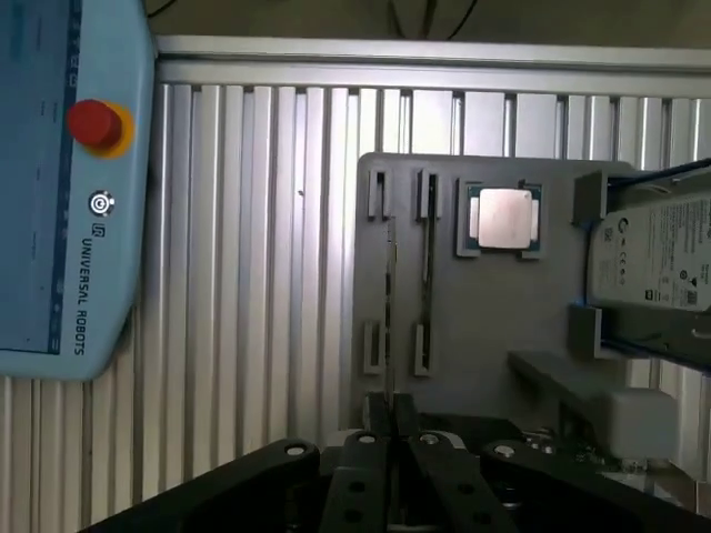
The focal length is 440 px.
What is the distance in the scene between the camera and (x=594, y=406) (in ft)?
0.66

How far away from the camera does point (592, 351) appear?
0.29 m

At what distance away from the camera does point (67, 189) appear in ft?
0.96

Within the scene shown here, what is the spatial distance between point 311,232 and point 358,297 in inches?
2.41

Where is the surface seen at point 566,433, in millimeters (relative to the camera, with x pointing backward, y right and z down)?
(-317, 155, 119)

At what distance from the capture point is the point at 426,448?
0.10m

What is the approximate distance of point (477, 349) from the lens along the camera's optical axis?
1.060 feet

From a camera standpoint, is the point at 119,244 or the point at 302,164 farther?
the point at 302,164

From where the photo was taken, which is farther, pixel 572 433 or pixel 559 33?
pixel 559 33

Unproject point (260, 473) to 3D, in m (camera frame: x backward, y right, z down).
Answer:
(-0.089, -0.019, 0.042)

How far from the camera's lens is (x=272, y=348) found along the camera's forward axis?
0.34 meters

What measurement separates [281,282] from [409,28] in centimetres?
108.5

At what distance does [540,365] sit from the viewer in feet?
0.91

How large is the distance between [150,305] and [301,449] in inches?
10.86

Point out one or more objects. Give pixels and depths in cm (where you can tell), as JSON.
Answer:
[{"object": "CPU", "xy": [503, 217], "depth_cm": 30.9}, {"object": "slatted metal table", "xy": [267, 278], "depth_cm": 33.7}, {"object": "blue teach pendant", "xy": [67, 189], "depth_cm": 29.4}, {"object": "ram", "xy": [389, 311]}, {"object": "hard drive", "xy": [656, 250], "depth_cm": 24.6}, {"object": "grey parts tray", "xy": [489, 322], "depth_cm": 32.3}]

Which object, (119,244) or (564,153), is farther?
(564,153)

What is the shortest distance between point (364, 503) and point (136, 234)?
0.892 ft

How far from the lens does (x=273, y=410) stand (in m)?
0.34
